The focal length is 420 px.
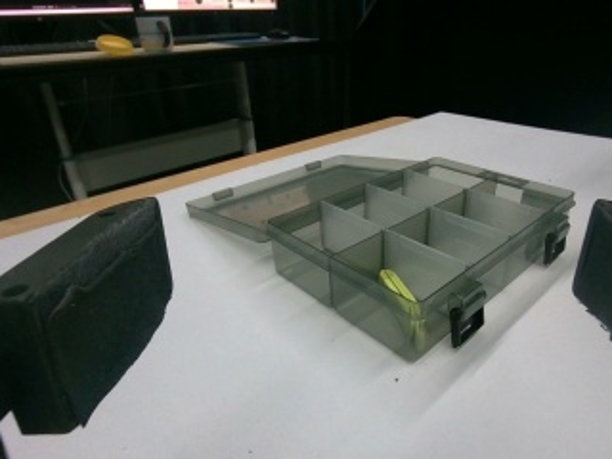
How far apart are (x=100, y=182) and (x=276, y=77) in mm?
1292

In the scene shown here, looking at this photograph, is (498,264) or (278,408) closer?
(278,408)

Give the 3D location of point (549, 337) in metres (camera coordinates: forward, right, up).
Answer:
(0.221, 0.137, -0.061)

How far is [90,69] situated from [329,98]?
197.5 cm

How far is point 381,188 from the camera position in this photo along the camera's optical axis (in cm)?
32.0

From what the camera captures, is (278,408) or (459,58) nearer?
(278,408)

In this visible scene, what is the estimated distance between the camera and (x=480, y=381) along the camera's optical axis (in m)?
0.198

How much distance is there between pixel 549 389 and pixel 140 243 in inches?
7.93

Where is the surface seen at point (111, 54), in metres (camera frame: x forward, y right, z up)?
(1.181, -0.531, 0.482)

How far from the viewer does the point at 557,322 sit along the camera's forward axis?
231 millimetres

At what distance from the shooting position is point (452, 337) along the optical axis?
0.214 metres

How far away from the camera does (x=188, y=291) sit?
0.286m

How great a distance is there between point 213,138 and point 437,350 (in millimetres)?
1907

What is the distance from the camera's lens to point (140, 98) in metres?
1.999

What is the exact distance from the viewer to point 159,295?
7.9 cm

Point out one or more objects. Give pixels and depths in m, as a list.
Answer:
- box (421, 249): 0.241 m

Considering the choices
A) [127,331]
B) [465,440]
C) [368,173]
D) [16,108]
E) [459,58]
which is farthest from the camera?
[16,108]

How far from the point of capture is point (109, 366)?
66 mm
